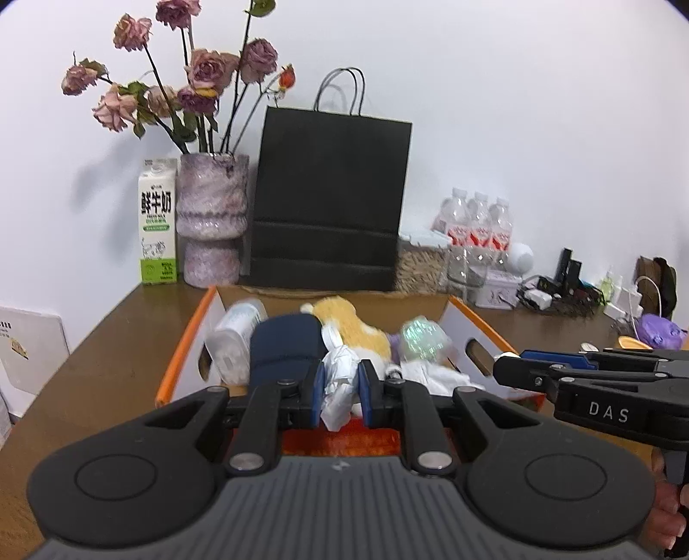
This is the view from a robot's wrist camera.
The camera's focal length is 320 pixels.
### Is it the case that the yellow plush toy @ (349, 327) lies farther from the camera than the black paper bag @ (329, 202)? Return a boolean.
false

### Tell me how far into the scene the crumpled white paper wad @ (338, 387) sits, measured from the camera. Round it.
about 13 cm

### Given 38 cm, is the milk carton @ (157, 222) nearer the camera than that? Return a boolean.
false

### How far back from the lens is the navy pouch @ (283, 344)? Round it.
about 29 cm

